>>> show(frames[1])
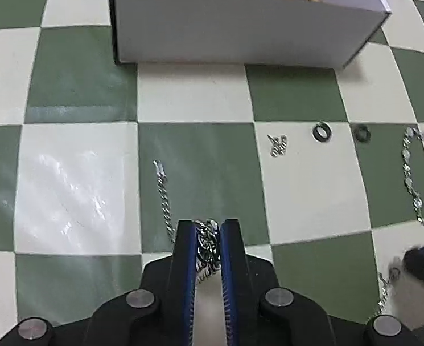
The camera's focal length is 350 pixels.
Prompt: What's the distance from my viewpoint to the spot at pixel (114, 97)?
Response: 0.217 meters

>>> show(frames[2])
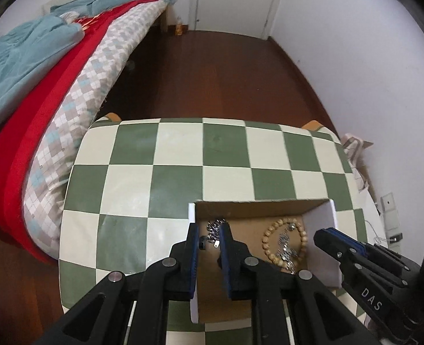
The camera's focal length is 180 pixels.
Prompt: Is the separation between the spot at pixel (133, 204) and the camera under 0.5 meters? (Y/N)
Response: Y

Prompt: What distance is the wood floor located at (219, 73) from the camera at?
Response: 1.132 meters

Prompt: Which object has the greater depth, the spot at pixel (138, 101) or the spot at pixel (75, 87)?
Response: the spot at pixel (138, 101)

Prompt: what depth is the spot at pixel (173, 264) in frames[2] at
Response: 0.071 meters

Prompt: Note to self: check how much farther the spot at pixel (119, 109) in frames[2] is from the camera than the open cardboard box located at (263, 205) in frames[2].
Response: 0.682 meters

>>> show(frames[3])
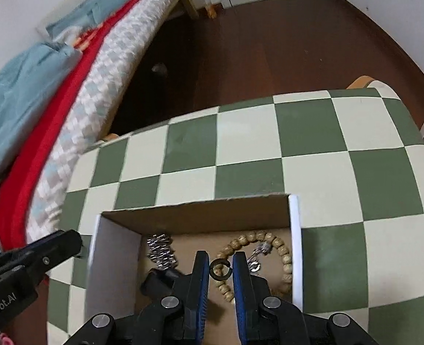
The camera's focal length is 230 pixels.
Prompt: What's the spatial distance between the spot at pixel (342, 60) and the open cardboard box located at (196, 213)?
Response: 1.152 meters

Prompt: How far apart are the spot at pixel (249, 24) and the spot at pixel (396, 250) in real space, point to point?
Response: 1.652 meters

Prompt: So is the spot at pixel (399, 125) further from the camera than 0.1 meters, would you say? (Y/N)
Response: Y

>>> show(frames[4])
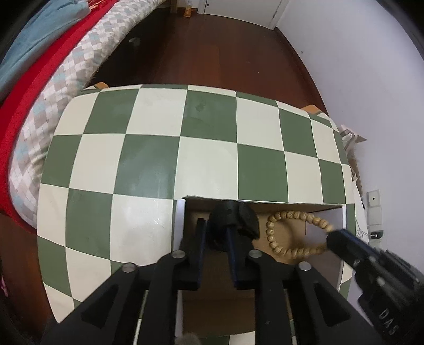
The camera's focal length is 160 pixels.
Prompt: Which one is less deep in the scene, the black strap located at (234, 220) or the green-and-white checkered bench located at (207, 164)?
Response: the black strap

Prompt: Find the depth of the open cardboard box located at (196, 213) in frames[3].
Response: 0.183 meters

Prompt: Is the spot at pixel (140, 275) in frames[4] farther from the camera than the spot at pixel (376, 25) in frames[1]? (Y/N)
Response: N

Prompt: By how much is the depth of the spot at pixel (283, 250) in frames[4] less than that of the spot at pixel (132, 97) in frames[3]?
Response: 1.133 meters

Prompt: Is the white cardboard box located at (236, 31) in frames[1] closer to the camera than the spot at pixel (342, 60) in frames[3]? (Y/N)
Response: Y

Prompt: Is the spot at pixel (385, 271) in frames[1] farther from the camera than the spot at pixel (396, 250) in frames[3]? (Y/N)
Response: Y

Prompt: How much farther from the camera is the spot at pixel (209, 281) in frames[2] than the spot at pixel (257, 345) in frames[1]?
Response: 0.125 meters

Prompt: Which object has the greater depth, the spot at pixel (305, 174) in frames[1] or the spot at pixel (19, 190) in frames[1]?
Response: the spot at pixel (305, 174) in frames[1]

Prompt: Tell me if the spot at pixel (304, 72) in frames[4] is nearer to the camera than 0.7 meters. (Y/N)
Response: N

